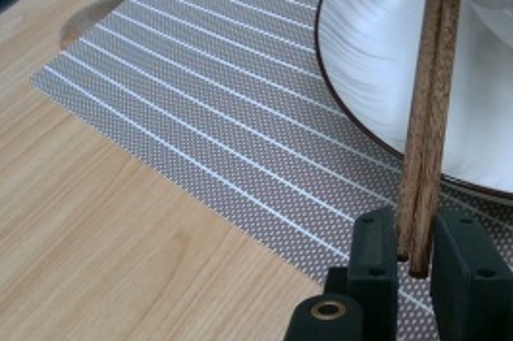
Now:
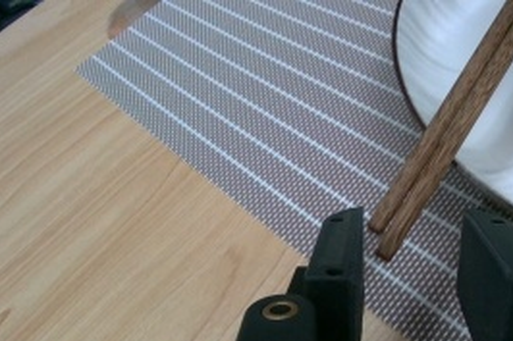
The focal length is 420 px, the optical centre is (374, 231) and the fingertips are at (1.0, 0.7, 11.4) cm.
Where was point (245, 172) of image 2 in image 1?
[192, 162]
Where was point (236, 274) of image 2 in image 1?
[184, 254]
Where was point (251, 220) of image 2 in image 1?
[198, 205]
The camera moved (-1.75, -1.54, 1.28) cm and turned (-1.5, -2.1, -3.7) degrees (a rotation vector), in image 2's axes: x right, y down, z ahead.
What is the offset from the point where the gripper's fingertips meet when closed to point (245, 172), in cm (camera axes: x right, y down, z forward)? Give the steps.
In image 1: (192, 162)
Lens distortion: small
With the camera's turn undone = (192, 162) rotated by (1.5, 2.1, 3.7) degrees = (214, 141)
Disparity in x = 214 - 245 = -31 px
Pixels from centre = 214 - 374 = -160 px
Depth = (focal length * move right - pixels from centre * move ahead) / disparity = (420 * (-1.75) - (-160) * 1.28) / (-31) = (-735 - (-204.8)) / (-31) = -530.2 / (-31) = 17.1 cm
Right of the camera = (x - centre x) * depth / focal length = (245 - 374) * 17.1 / 420 = -5.3 cm
Down from the camera = (y - centre y) * depth / focal length = (172 - 231) * 17.1 / 420 = -2.4 cm
From the fingertips = (right, down, depth) - fingertips = (-5.3, -2.4, 17.1) - (1.0, 0.7, 11.4) = (-6.3, -3.1, 5.7) cm
Would closing now pinch that exact spot? no
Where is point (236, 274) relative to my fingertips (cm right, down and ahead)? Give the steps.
In image 1: (184, 254)
Lens distortion: small
With the camera's turn undone = (184, 254) rotated by (1.5, 2.1, 3.7) degrees = (202, 231)
Disparity in y = 231 - 274 = -43 px
Pixels from centre = 231 - 231 = 0 px
Depth = (focal length * move down - pixels from centre * move ahead) / disparity = (420 * (-1.54) - 0 * 1.28) / (-43) = (-646.8 - 0) / (-43) = -646.8 / (-43) = 15.0 cm
Right of the camera = (x - centre x) * depth / focal length = (236 - 374) * 15.0 / 420 = -4.9 cm
Down from the camera = (y - centre y) * depth / focal length = (274 - 231) * 15.0 / 420 = 1.5 cm
From the fingertips = (right, down, depth) - fingertips = (-4.9, 1.5, 15.0) - (1.0, 0.7, 11.4) = (-5.9, 0.8, 3.6) cm
Would closing now pinch that exact spot? no
